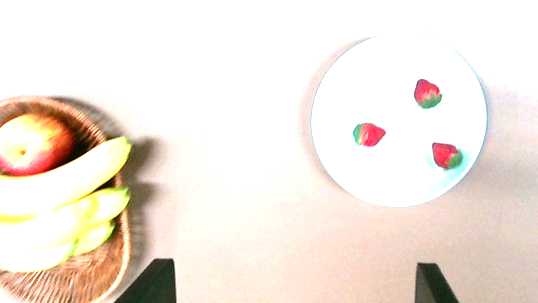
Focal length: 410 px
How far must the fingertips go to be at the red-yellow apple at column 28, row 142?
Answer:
42.9 centimetres
